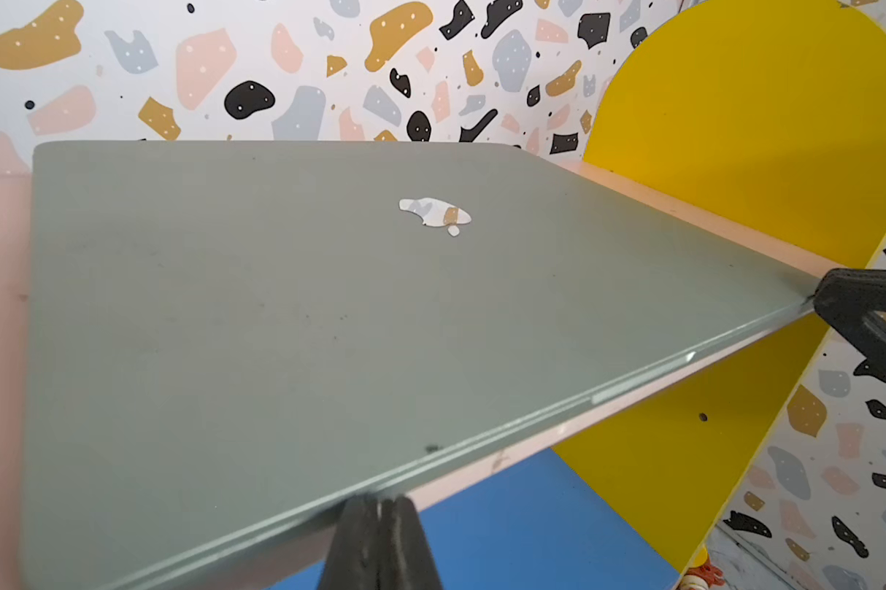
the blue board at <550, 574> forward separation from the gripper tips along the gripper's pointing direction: 16.6 cm.
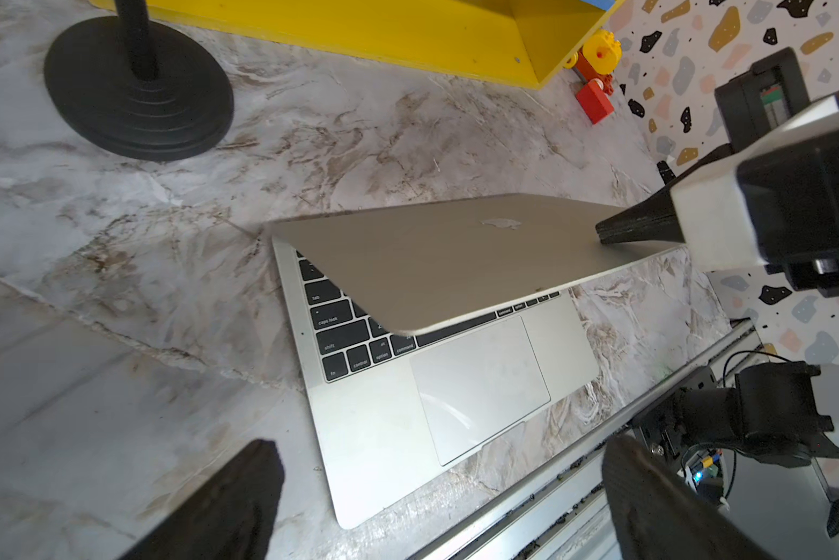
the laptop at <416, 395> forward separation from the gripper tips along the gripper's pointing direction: 15.3 cm.
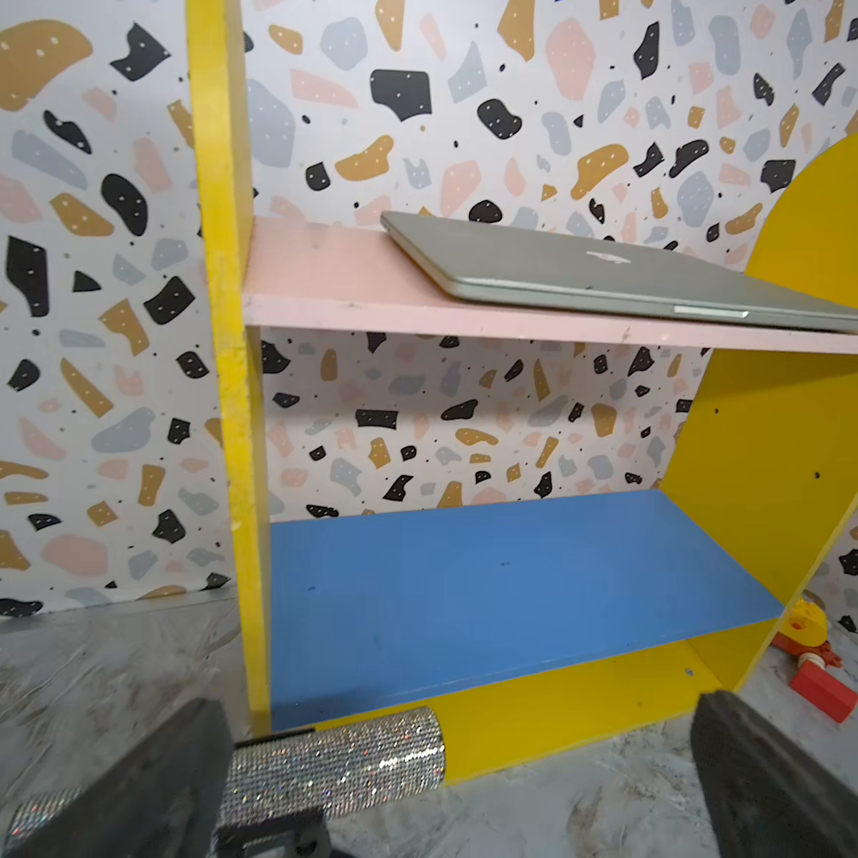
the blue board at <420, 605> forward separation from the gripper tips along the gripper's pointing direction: 25.0 cm.
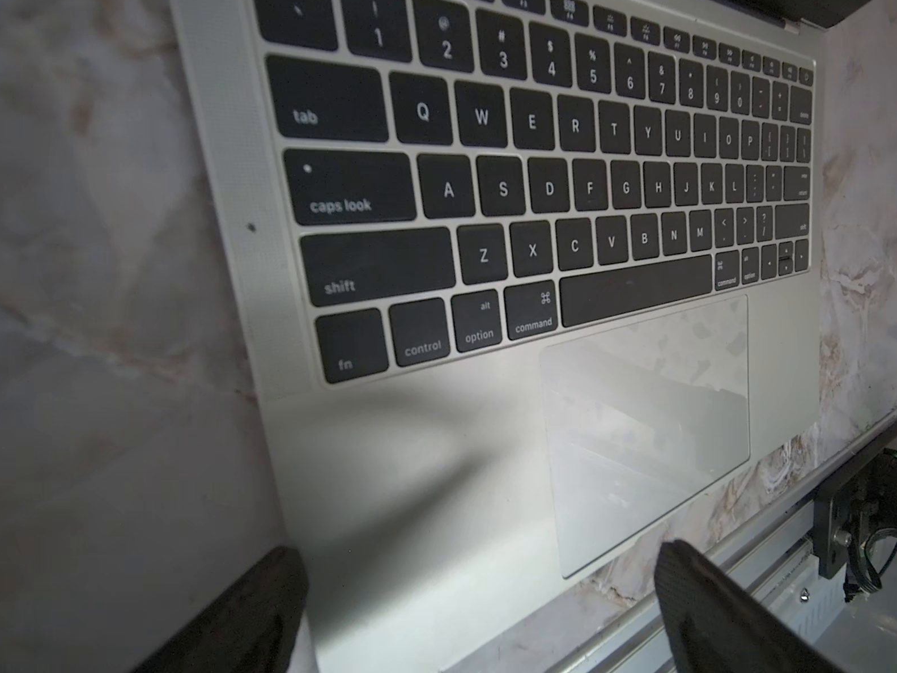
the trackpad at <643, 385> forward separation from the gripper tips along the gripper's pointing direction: 7.6 cm.
